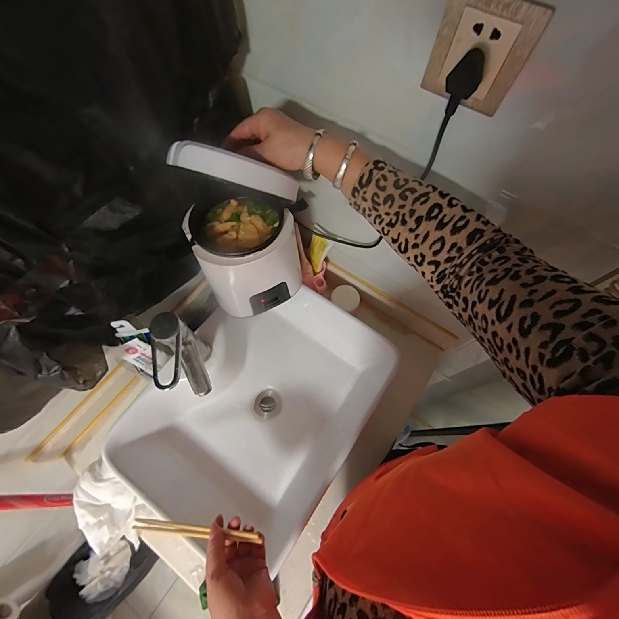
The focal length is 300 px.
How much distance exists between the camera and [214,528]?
38.2cm

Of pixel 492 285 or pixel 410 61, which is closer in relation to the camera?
pixel 492 285

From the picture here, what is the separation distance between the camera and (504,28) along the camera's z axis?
25.4 cm

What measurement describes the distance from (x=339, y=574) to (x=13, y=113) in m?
0.448

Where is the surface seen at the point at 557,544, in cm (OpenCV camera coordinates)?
(12.4, 11.7, 15.2)

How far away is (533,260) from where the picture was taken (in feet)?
0.913

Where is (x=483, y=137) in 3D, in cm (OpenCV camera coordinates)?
(19.0, -18.8, 33.2)

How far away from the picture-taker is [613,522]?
138mm

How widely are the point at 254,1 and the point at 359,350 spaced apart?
0.541m

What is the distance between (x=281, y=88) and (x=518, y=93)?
294 mm

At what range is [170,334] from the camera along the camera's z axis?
419 millimetres

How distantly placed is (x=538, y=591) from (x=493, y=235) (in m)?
0.284

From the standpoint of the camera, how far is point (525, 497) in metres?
0.169

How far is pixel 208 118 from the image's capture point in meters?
0.427

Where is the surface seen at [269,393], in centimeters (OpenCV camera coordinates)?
(-8.2, 17.1, 61.9)

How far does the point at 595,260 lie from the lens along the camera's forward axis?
0.352 m

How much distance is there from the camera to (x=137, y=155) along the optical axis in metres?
0.374

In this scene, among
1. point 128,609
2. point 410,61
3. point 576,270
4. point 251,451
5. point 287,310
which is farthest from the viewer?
point 128,609

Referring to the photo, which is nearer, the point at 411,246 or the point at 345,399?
the point at 411,246

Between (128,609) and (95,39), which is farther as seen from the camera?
(128,609)

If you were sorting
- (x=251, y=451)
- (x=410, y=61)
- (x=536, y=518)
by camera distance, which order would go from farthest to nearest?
(x=251, y=451)
(x=410, y=61)
(x=536, y=518)

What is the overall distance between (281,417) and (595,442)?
524 mm

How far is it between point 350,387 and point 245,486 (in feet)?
0.888
